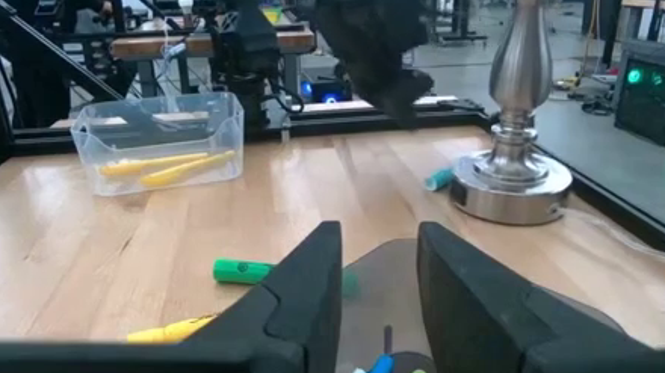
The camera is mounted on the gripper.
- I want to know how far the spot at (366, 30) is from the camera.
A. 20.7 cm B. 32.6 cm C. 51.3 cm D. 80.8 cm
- C
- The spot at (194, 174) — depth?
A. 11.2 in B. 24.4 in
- B
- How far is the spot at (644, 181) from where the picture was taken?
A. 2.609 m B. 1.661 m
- A
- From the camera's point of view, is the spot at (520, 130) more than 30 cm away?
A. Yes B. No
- A
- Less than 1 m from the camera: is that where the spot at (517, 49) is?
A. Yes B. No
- A
